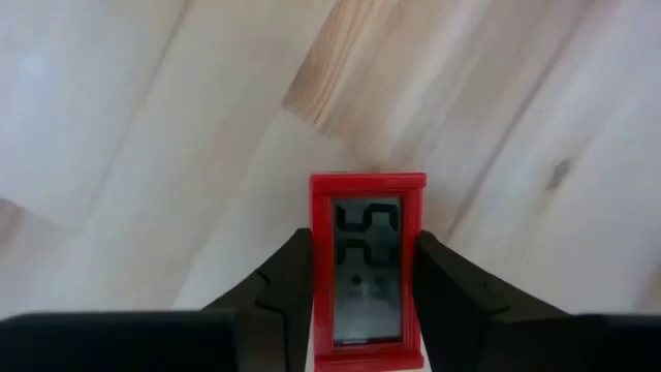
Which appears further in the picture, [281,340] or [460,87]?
[460,87]

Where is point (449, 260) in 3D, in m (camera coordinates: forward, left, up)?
(0.082, -0.029, -0.018)

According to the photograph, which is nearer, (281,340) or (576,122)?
(281,340)

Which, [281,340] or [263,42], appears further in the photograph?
[263,42]

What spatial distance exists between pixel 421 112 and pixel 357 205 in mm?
49

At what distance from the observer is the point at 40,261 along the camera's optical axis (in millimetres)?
133

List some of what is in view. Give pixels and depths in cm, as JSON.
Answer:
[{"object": "small red-framed display", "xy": [368, 271], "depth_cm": 10.5}]

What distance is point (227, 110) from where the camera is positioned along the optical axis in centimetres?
12.8

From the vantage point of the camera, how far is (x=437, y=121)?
12.9 centimetres

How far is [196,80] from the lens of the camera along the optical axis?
0.127 meters

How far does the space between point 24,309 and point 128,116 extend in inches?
3.53

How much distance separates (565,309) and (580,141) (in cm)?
6.8

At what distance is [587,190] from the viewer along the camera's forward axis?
13.1 cm

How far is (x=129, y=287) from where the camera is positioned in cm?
13.4

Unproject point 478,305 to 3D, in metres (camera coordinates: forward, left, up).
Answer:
(0.062, -0.028, -0.022)

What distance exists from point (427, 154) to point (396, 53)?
40 mm

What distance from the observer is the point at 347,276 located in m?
0.106

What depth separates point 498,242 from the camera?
13.3 centimetres
